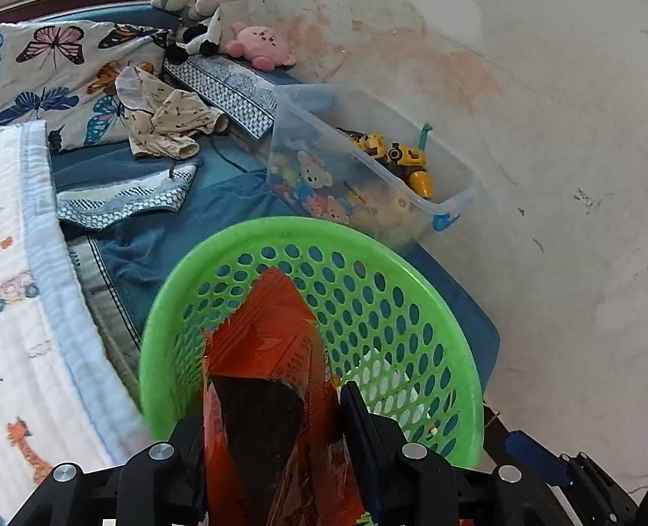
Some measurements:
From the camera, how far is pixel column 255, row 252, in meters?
0.264 m.
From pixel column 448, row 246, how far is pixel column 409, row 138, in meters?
0.297 m.
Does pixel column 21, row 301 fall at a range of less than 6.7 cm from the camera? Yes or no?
No.
